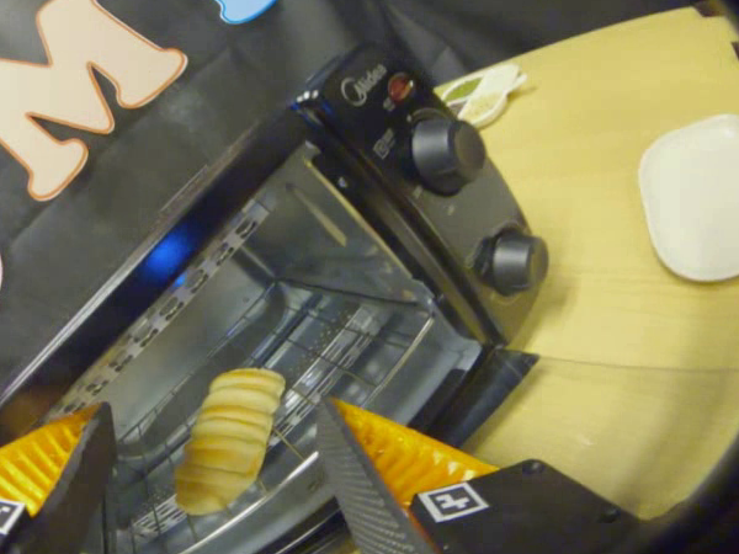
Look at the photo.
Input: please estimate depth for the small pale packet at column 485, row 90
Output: 19.1 inches
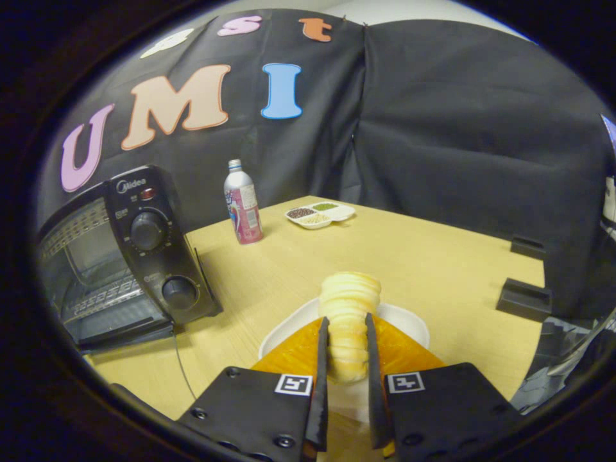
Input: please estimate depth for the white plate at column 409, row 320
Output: 6.3 inches
